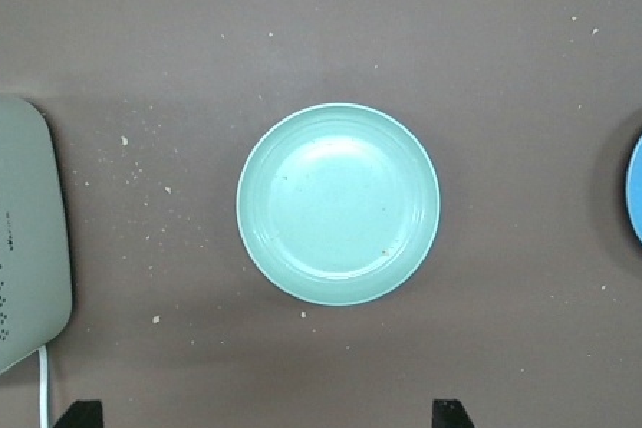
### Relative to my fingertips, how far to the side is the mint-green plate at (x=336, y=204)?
4.2 cm to the right

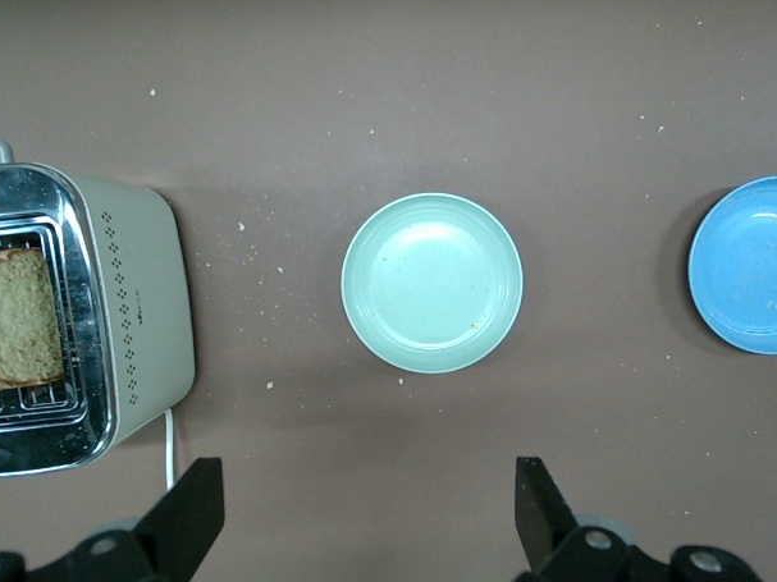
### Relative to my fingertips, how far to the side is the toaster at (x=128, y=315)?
22.5 cm to the left

